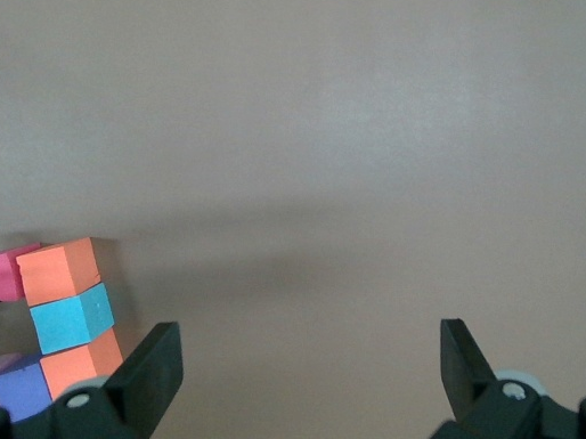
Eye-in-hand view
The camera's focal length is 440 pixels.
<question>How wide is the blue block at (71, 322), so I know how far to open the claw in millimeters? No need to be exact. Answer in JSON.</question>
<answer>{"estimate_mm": 56}</answer>
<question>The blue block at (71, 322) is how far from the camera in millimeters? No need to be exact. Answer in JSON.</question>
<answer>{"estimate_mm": 524}</answer>
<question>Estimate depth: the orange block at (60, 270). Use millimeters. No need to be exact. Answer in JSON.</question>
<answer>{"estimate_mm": 525}</answer>
